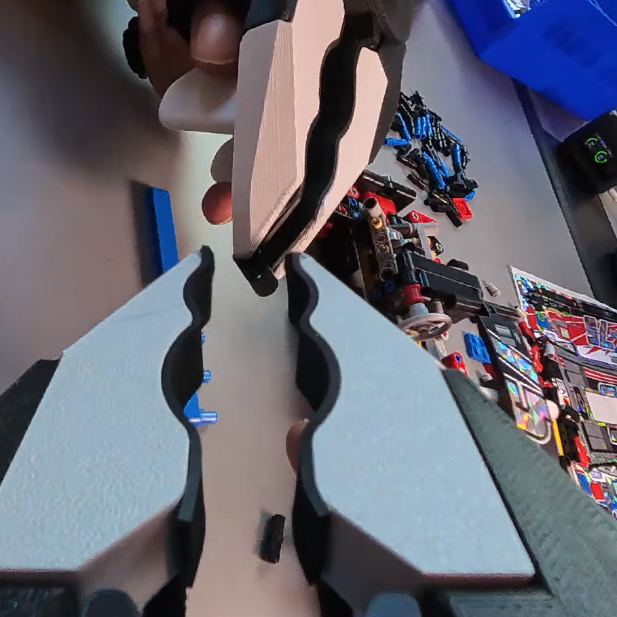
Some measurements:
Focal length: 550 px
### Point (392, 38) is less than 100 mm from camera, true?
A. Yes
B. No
B

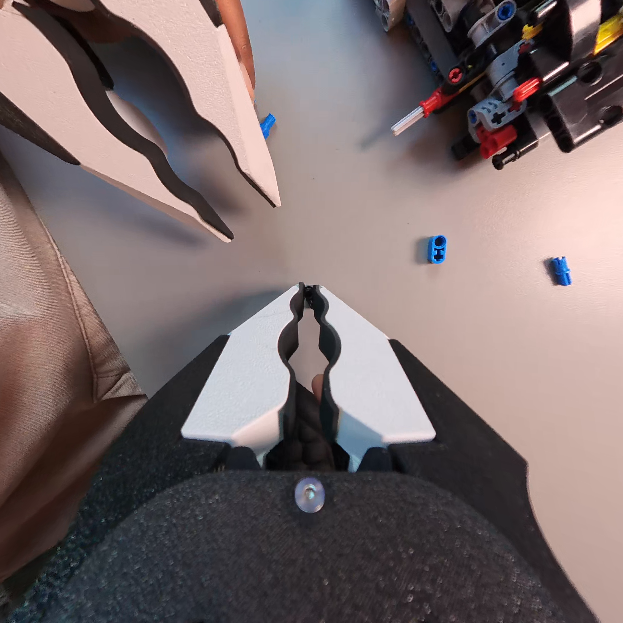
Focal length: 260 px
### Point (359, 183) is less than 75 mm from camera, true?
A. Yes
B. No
B

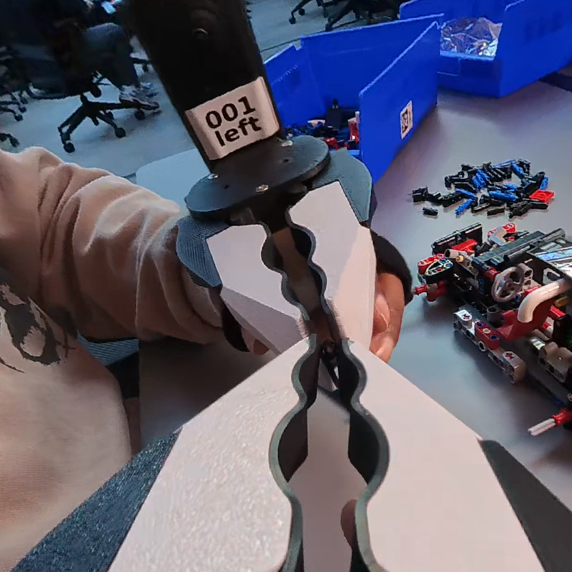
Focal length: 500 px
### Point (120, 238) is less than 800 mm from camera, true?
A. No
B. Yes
B

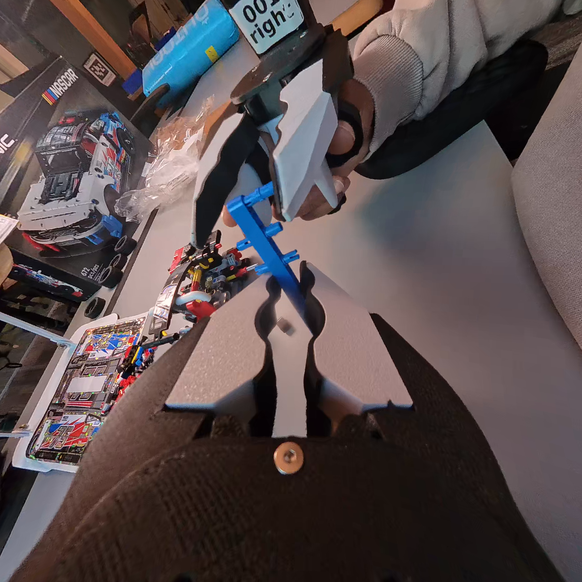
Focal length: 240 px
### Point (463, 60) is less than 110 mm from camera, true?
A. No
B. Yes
A

